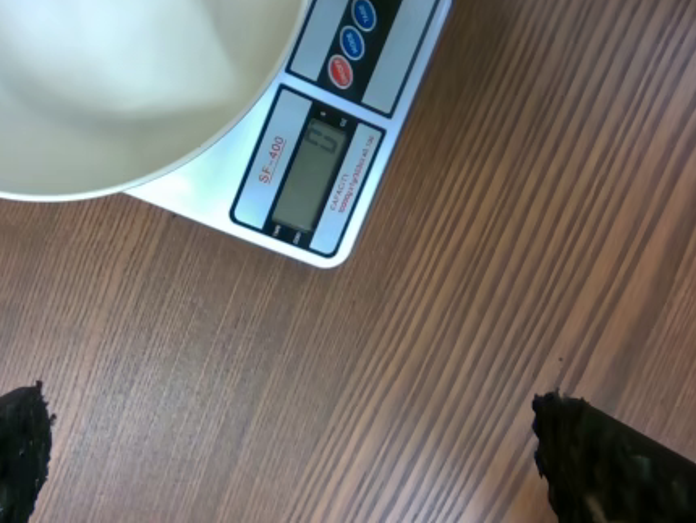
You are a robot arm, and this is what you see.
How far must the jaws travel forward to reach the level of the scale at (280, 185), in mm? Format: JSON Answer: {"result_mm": 164}
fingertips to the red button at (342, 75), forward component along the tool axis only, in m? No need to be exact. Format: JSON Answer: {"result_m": 0.18}
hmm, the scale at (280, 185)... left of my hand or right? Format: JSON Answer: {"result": "left"}
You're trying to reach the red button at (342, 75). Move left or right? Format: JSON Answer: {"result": "right"}
